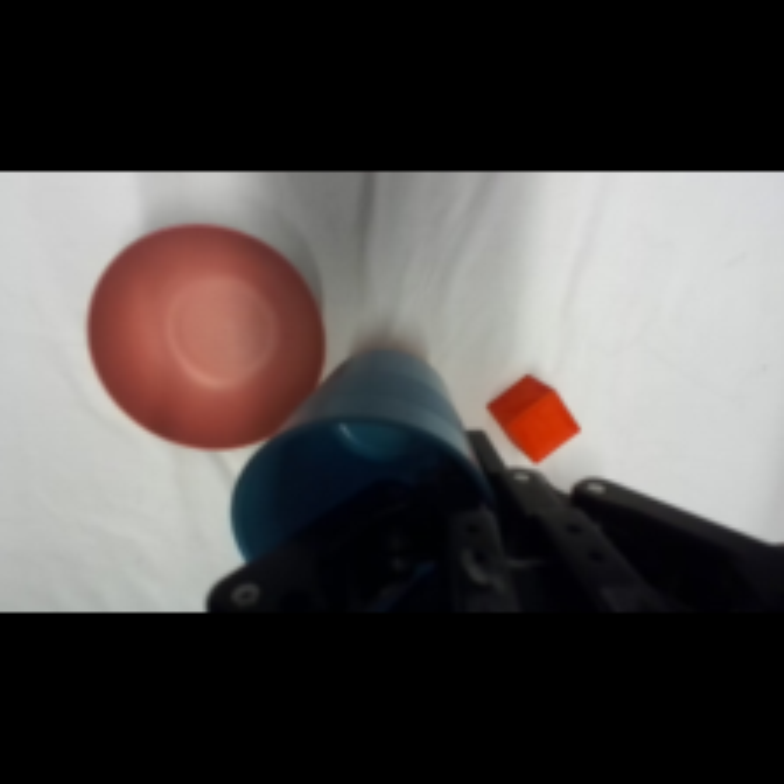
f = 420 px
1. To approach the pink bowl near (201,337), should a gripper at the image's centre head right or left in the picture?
Left
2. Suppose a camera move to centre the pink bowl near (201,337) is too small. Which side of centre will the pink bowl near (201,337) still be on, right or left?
Left
